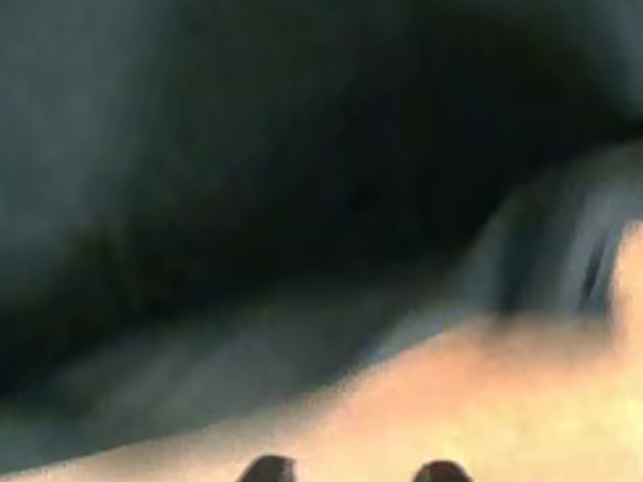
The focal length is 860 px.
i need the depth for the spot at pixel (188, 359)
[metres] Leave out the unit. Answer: 0.432
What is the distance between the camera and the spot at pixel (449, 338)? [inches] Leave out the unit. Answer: 15.7
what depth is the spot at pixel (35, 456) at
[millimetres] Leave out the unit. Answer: 479
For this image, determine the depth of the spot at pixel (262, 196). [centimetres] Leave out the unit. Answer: 40.8
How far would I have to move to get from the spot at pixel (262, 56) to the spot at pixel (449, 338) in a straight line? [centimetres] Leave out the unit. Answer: 15.7
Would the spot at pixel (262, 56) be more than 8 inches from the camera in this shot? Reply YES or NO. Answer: YES
